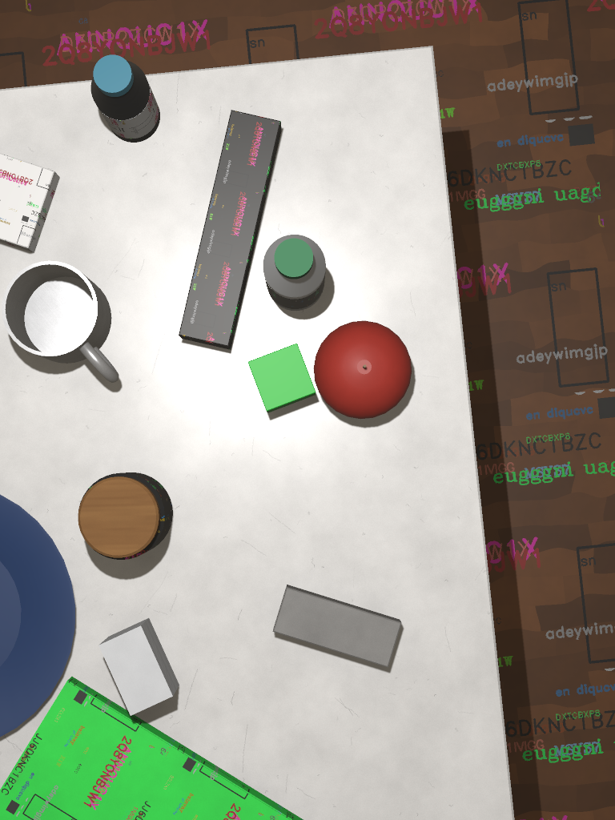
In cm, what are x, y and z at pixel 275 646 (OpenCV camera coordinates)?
(-2.8, 20.5, 122.9)

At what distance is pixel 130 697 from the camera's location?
3.834ft

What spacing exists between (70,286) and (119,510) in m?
0.22

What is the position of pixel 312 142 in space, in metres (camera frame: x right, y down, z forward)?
(0.005, -0.235, 1.245)

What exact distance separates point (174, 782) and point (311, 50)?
3.589 ft

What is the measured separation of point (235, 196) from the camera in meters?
1.21

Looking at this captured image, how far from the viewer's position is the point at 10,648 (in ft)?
4.02

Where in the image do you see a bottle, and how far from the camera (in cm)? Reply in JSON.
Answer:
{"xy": [295, 271], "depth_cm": 109.1}

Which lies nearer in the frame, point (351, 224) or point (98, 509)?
point (98, 509)

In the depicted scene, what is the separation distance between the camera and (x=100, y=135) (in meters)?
1.25

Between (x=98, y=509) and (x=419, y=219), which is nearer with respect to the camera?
(x=98, y=509)

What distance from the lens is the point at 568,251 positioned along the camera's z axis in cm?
192.4

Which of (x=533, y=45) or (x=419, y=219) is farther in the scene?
(x=533, y=45)

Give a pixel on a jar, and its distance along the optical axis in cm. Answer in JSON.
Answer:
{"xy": [125, 515], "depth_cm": 113.7}

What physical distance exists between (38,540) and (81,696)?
0.449ft

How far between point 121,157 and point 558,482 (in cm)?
89.4

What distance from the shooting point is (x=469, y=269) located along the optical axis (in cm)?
192.3

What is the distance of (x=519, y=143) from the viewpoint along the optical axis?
1929 millimetres

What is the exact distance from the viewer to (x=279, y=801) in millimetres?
1224
